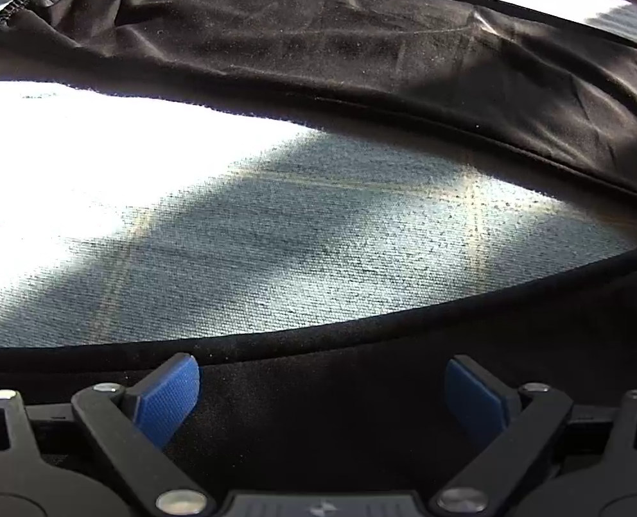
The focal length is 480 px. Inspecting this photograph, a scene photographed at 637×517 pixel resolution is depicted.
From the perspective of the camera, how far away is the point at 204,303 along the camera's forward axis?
0.199 metres

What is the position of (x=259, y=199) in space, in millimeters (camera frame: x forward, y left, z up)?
(232, 29, 29)

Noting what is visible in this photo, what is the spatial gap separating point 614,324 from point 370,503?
0.193 metres

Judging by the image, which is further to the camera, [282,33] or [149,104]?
[282,33]

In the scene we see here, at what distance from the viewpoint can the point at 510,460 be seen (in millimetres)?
70

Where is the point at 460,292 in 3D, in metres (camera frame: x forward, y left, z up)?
(0.209, -0.064, -0.016)

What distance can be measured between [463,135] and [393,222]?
0.083m

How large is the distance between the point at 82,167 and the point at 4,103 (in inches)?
4.30

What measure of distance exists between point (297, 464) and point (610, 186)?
0.758 ft

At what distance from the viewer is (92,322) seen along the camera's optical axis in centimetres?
19.0

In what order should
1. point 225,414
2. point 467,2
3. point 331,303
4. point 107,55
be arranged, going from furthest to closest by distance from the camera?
point 467,2
point 107,55
point 331,303
point 225,414

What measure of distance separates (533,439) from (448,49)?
0.316 metres

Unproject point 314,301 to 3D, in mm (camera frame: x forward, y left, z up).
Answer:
(203, 2, -18)

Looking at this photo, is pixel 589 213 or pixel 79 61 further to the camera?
pixel 79 61

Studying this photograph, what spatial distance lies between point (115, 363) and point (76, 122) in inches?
6.54

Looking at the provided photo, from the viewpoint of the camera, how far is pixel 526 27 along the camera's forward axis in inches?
14.09

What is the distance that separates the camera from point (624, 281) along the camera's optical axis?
0.684 feet

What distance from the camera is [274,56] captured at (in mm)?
303

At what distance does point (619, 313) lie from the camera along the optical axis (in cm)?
20.1

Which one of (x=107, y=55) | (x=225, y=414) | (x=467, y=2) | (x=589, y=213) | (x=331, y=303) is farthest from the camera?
(x=467, y=2)

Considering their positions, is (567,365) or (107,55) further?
(107,55)

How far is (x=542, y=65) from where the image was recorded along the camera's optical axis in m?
0.323

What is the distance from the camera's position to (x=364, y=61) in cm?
30.5
